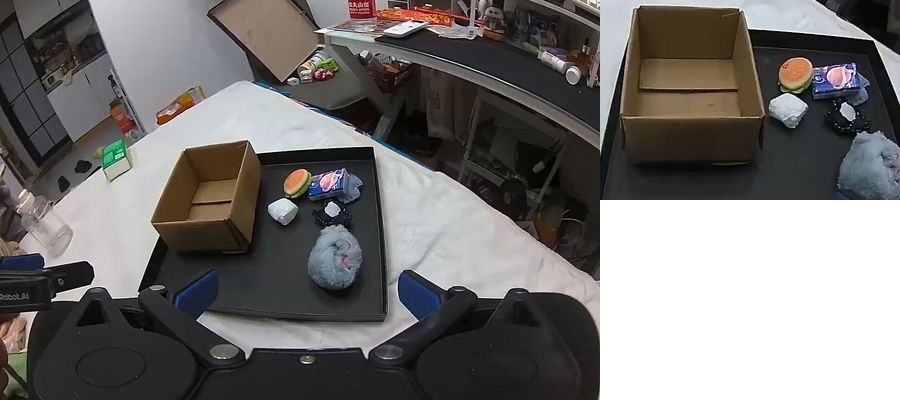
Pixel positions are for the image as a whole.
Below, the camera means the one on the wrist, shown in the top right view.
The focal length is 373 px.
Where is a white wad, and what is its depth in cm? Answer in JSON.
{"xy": [788, 110], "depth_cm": 48.0}
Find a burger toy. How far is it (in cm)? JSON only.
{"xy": [795, 74], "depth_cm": 51.9}
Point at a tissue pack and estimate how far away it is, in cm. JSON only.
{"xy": [838, 80], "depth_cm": 51.5}
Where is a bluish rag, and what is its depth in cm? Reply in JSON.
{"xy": [860, 96], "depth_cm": 52.6}
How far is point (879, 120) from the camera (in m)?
0.51
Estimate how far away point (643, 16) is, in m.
0.50
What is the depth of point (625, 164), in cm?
44.2
